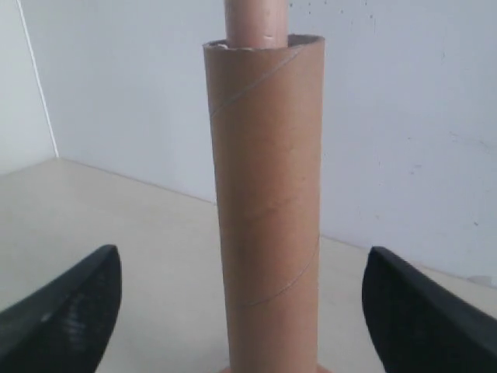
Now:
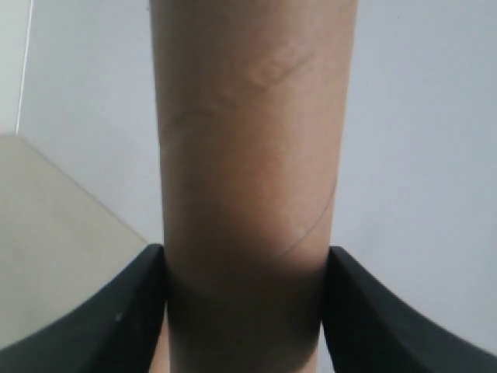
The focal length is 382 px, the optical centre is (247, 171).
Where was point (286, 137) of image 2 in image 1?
moved
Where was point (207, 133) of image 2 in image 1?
moved
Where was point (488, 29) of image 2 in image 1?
out of view
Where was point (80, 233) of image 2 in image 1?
[143, 218]
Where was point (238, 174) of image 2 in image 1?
moved
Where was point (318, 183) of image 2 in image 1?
moved
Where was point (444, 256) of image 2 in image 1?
out of view
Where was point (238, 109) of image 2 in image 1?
moved
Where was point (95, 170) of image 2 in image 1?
[140, 152]
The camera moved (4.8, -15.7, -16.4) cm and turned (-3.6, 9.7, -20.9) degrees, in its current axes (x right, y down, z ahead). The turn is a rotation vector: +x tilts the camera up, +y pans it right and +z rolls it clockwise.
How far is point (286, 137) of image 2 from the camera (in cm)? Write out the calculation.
Same point in image 1: it moved, so can't triangulate
Estimated depth: about 8.6 cm
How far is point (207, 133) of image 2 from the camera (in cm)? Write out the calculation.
Same point in image 1: it moved, so can't triangulate
Estimated depth: about 8.6 cm
